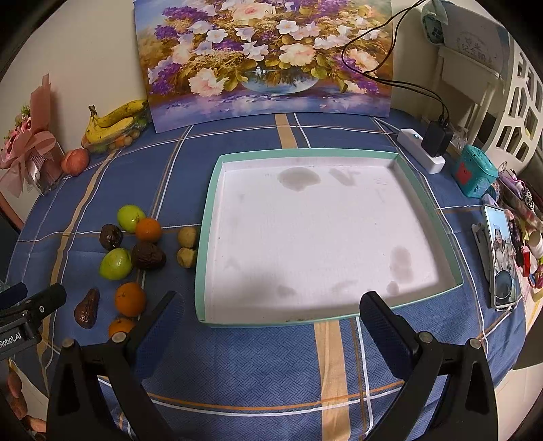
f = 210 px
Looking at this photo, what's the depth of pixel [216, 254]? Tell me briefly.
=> 22.8 cm.
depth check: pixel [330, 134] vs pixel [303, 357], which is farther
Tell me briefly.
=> Looks like pixel [330, 134].
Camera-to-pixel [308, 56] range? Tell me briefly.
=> Around 31.8 cm.
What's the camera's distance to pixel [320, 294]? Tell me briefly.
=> 19.9 cm.
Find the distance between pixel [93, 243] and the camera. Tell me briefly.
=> Maybe 24.6 cm.
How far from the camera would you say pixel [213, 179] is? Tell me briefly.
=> Pixel [213, 179] sits about 26.1 cm away.
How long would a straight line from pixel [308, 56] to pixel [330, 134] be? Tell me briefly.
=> Close to 19.2 cm.
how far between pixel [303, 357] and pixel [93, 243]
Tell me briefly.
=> Roughly 34.2 cm.
